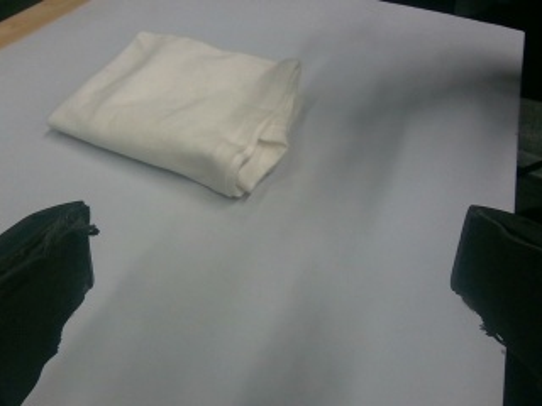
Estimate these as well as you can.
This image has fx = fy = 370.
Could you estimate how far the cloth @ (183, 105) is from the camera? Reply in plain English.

From the lens, the cloth @ (183, 105) is about 0.278 meters away.

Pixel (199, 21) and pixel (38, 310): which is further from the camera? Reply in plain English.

Ranking pixel (199, 21) and pixel (38, 310) by depth, the farther comes out as pixel (199, 21).

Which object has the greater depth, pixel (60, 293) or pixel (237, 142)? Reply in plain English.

Between pixel (60, 293) and pixel (237, 142), the more distant from the lens is pixel (237, 142).

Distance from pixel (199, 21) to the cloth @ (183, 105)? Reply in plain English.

The cloth @ (183, 105) and pixel (199, 21) sit about 0.208 meters from each other.

